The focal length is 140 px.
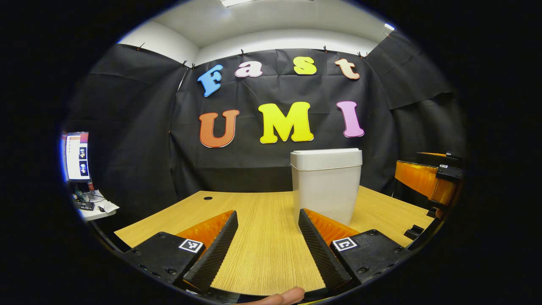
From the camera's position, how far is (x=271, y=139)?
0.807 meters

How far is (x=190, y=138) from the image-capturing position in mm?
819

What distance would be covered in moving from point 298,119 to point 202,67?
1047 mm

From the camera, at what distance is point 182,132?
2.677ft

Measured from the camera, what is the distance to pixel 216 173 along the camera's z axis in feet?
2.644

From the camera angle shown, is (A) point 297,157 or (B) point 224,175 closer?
(A) point 297,157

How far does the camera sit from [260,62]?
2.783 ft

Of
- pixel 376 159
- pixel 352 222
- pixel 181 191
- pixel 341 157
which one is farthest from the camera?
pixel 181 191

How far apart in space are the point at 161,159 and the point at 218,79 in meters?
0.802

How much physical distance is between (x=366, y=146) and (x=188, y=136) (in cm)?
123.2

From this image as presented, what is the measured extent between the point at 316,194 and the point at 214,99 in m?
0.937

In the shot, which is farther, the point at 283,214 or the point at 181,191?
the point at 181,191

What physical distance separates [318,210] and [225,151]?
2.193 feet

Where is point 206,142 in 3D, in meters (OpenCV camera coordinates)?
(-0.413, -0.097, 0.820)

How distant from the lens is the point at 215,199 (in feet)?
2.181

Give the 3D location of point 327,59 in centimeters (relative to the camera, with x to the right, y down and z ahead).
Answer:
(49.4, -93.1, 79.7)

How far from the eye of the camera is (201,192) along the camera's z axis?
775 mm

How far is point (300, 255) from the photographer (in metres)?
0.252

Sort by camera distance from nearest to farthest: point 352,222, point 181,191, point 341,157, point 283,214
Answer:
point 341,157 → point 352,222 → point 283,214 → point 181,191

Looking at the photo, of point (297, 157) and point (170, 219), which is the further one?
point (170, 219)

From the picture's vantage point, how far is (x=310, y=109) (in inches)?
31.48

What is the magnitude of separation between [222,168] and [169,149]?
0.469 metres

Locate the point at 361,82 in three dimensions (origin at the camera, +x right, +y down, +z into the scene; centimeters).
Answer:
(72.3, -64.9, 72.7)
